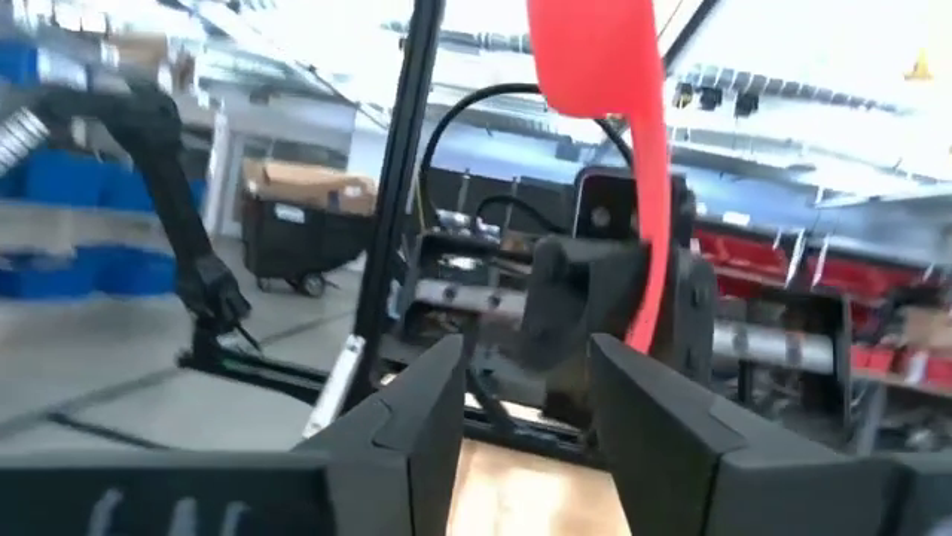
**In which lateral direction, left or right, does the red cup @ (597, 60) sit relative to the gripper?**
Right.

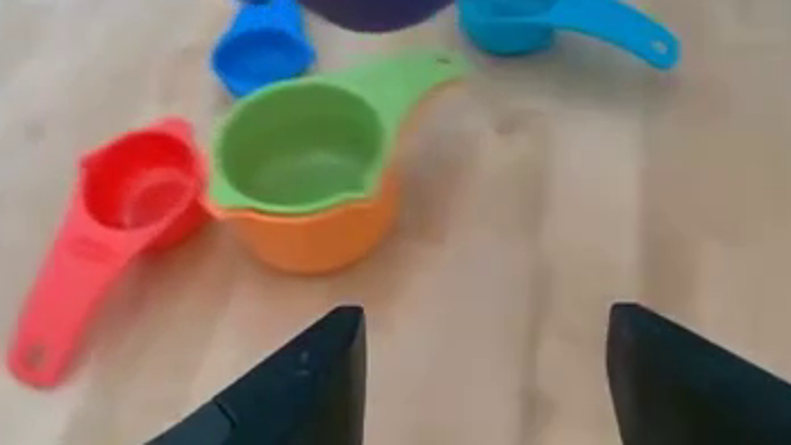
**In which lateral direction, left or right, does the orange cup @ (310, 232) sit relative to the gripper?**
Left.

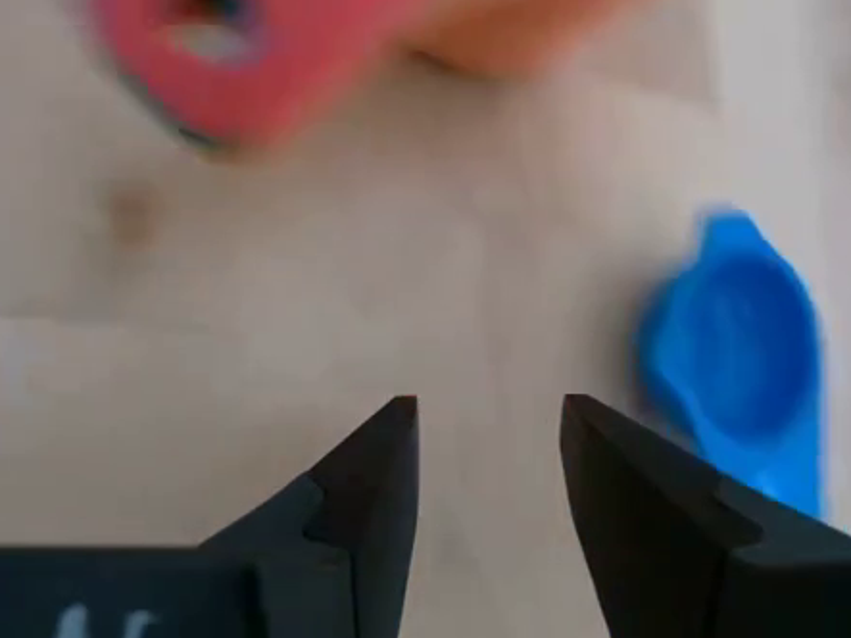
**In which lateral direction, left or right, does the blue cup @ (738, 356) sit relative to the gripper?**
Right.

